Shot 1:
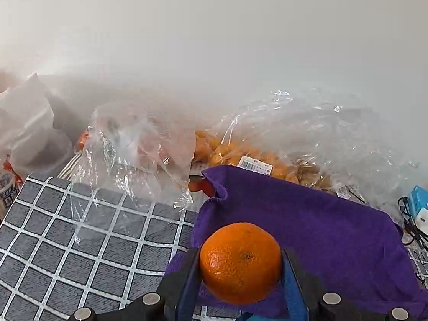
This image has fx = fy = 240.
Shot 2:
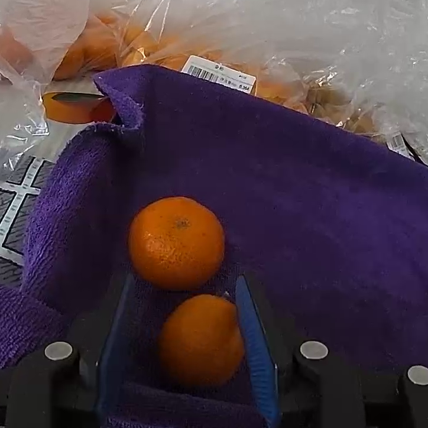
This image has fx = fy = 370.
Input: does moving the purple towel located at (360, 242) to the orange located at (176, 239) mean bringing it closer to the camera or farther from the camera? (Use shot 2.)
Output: closer
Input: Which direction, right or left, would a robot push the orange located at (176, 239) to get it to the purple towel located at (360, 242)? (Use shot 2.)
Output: right
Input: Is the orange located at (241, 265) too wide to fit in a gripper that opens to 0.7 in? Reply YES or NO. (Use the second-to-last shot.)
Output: YES
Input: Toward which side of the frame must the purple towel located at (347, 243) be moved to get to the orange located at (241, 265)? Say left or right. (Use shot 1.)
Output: left
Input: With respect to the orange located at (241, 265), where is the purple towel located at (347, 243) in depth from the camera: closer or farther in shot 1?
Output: farther
